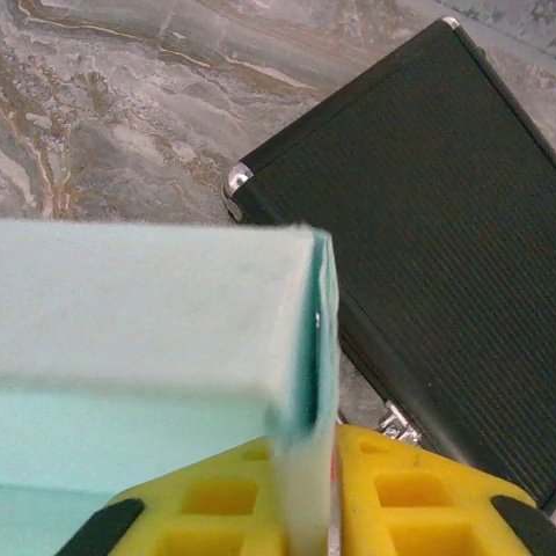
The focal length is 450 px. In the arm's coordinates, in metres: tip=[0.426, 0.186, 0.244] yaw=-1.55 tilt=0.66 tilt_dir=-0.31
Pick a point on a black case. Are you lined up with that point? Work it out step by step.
Black case: pixel (462, 221)
Spot straight below the gripper: (237, 387)
Gap right in the image ≈ 0.138 m
Gap up in the image ≈ 0.104 m
Image right, in the arm's axes = (cos(yaw), sin(yaw)) = (cos(-1.55), sin(-1.55)) = (0.021, -1.000)
Image up, in the arm's axes = (-sin(yaw), cos(yaw)) = (1.000, 0.021)
Move = gap right × image right + gap up × image up = 0.138 × (0.021, -1.000) + 0.104 × (1.000, 0.021) = (0.107, -0.136) m
New position = tip + move = (0.426, 0.186) + (0.107, -0.136) = (0.533, 0.050) m
Length of the move = √(0.107² + (-0.136)²) = 0.173 m
Lined up (within 0.02 m)? 0.173 ≥ 0.02, so no
